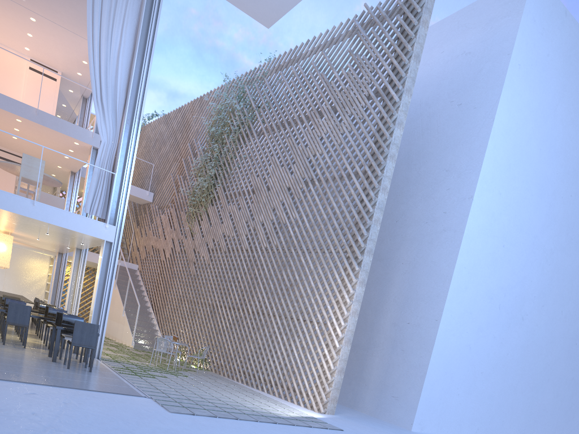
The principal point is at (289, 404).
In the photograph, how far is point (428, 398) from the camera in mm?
5082

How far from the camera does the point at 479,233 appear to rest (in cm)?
490

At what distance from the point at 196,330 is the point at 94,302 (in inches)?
81.6

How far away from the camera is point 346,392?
5989 millimetres

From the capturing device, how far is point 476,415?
5625 millimetres

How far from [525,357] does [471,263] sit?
1.68 metres

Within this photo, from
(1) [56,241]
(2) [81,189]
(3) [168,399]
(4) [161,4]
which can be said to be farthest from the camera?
(2) [81,189]

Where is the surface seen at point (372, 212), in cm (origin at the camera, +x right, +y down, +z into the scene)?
(81, -187, 454)

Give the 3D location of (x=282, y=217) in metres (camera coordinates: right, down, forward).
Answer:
(-0.08, -2.21, 5.51)

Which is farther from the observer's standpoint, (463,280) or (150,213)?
(150,213)

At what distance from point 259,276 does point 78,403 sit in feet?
11.4

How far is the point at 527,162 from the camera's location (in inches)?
199

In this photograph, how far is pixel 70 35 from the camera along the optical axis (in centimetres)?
581

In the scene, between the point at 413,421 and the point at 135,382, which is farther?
the point at 413,421

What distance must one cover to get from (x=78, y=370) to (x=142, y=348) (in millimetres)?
3414

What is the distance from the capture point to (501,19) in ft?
15.4

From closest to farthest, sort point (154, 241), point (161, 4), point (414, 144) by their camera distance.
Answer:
point (161, 4) → point (414, 144) → point (154, 241)

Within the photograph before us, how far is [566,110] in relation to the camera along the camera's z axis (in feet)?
17.0

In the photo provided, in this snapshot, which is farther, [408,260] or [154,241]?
[154,241]

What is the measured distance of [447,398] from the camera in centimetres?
525

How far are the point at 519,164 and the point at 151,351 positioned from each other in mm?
5458

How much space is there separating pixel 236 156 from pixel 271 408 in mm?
4078

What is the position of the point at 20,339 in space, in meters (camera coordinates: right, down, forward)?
(-2.95, -0.71, 5.10)
